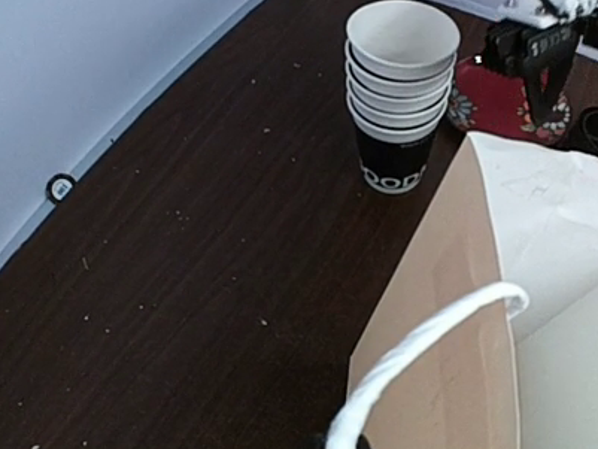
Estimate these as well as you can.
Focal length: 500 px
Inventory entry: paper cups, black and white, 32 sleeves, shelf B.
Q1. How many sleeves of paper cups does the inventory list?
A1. 32 sleeves

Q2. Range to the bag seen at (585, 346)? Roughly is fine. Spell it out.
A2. Two hundred sixteen millimetres.

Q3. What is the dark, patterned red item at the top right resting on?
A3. The dark brown wood-look surface

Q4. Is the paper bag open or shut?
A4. Open

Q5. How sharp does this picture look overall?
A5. Somewhat soft and grainy

